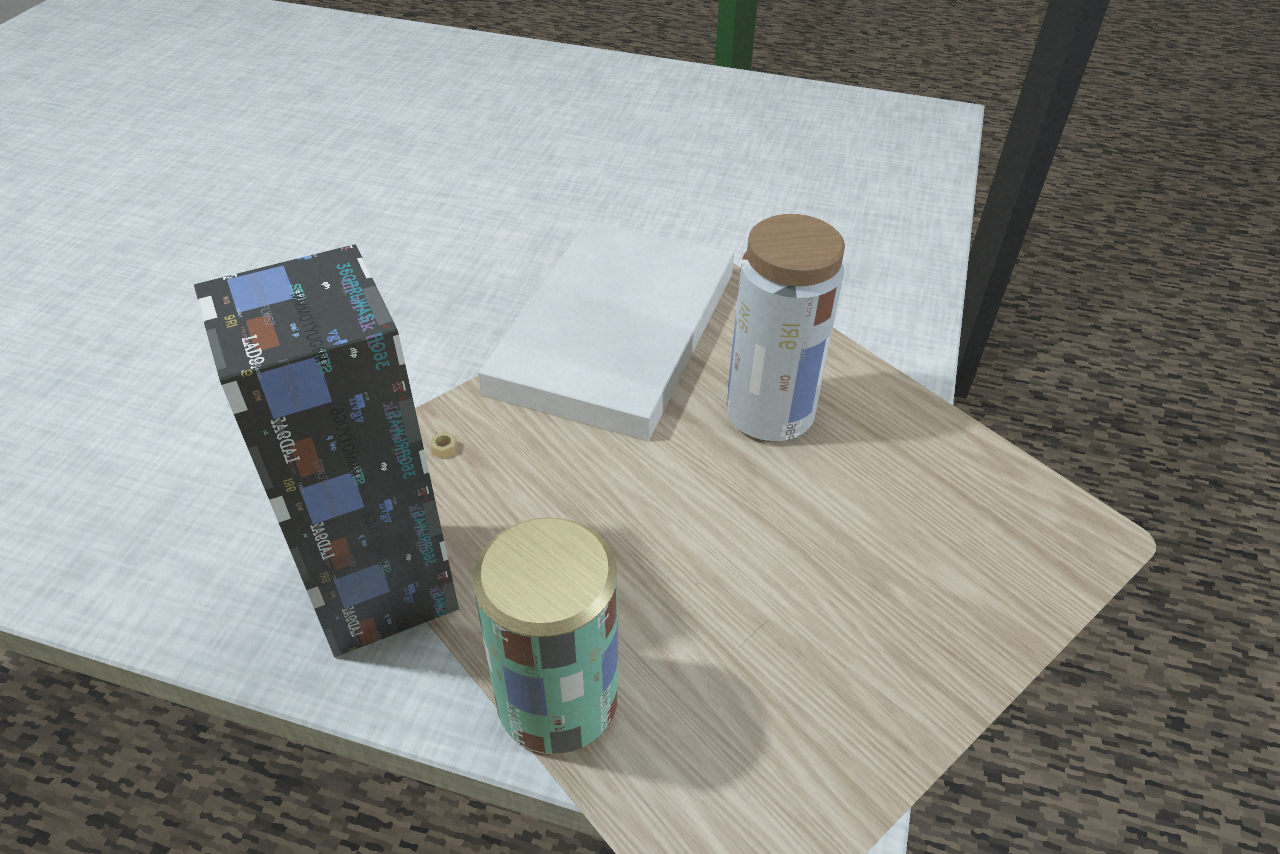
* **point-to-point distance the spot at pixel <338, 483>–the can near <550, 632>:** 12.7 cm
* **the box near <610, 329> or the can near <550, 632> farther away:** The box
* **nearest pick (the nut near <441, 441>, the spot at pixel <338, 483>):** The spot at pixel <338, 483>
